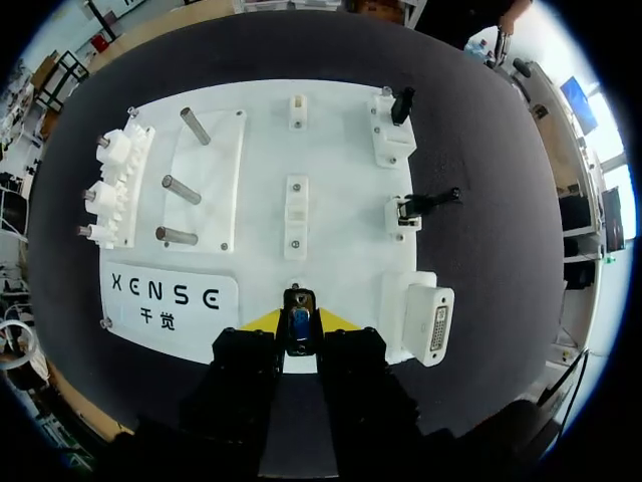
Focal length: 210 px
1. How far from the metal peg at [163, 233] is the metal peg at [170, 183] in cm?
2.9 cm.
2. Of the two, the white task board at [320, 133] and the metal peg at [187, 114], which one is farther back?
The white task board.
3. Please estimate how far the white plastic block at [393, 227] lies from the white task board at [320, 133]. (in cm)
9.4 cm.
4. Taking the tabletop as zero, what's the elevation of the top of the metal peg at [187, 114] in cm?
5.4 cm.
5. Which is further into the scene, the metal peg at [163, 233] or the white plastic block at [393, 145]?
The white plastic block.
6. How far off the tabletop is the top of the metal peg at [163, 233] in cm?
5.5 cm.
